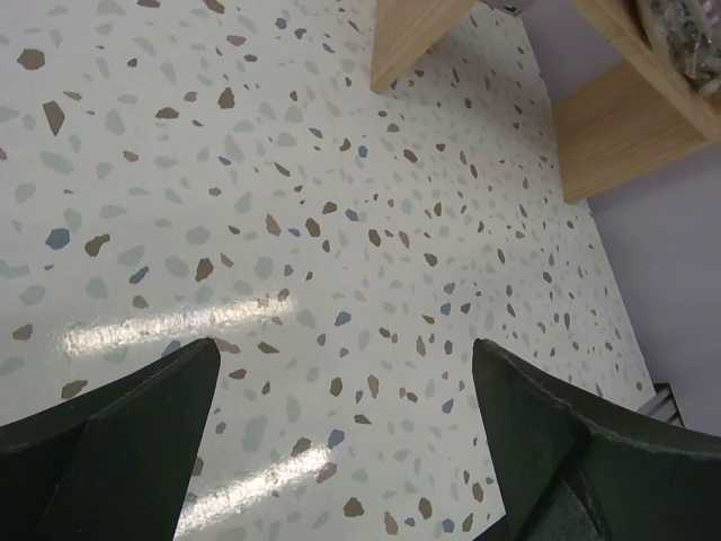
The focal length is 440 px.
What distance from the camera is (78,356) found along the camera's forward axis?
0.905 ft

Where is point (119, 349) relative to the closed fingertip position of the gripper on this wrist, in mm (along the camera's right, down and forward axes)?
(-157, 26, 142)

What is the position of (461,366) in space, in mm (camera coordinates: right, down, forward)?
(100, 99, 470)

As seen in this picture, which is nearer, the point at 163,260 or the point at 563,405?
the point at 563,405

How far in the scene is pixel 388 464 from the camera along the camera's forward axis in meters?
0.384

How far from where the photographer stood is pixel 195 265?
33.5cm

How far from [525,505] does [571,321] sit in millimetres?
578

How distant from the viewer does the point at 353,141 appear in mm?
470

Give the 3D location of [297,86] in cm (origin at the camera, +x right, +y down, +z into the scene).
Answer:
(-7.1, -19.2, 44.6)

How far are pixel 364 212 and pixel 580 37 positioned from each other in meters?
0.594

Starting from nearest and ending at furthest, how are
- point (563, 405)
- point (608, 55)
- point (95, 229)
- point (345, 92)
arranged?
point (563, 405) < point (95, 229) < point (345, 92) < point (608, 55)

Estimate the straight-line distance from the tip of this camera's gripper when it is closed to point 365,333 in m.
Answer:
0.263

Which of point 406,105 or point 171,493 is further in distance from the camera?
point 406,105

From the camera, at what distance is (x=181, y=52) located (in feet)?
1.243

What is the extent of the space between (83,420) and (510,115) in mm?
721

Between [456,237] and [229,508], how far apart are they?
1.197 ft

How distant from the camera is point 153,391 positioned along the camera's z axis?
0.330ft

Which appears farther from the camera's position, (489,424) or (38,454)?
(489,424)

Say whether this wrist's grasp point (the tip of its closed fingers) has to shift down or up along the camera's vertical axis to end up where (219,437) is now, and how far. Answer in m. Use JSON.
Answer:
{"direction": "down", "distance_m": 0.092}

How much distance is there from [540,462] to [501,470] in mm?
28

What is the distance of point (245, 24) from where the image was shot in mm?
428

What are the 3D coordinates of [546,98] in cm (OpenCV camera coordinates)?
(32.1, -31.4, 78.0)

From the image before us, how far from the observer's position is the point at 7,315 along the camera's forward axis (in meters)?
0.261

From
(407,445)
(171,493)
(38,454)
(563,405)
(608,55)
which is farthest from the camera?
(608,55)

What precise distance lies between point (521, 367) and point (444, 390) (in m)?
0.351

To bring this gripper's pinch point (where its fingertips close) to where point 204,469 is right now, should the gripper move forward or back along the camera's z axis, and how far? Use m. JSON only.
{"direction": "forward", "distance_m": 0.152}

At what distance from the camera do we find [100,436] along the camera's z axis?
3.17 inches
